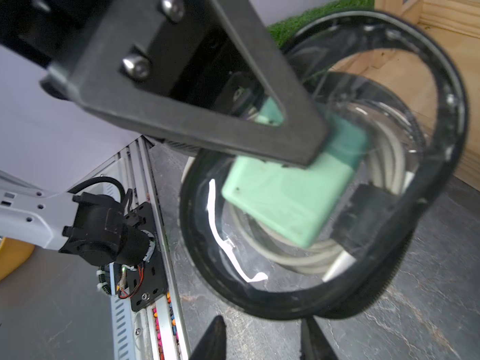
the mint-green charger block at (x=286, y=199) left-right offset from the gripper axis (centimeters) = 0.9 to the right
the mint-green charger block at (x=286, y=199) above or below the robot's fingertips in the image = above
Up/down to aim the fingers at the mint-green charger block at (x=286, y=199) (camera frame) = up
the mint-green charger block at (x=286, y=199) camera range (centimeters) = 8.3
